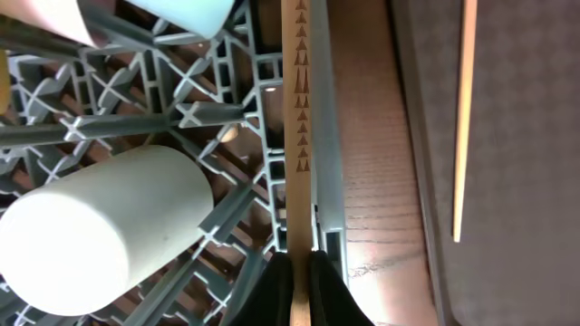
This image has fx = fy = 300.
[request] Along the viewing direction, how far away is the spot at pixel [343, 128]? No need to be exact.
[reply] About 0.21 meters from the camera.
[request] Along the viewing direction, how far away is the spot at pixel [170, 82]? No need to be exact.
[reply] About 0.20 meters from the camera.
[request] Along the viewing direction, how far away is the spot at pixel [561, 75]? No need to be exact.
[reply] About 0.19 meters from the camera.
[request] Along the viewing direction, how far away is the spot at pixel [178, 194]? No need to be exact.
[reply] About 0.16 meters from the camera.
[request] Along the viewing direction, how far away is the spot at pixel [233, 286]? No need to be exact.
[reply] About 0.21 meters from the camera.
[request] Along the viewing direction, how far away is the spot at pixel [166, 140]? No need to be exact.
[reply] About 0.20 meters from the camera.
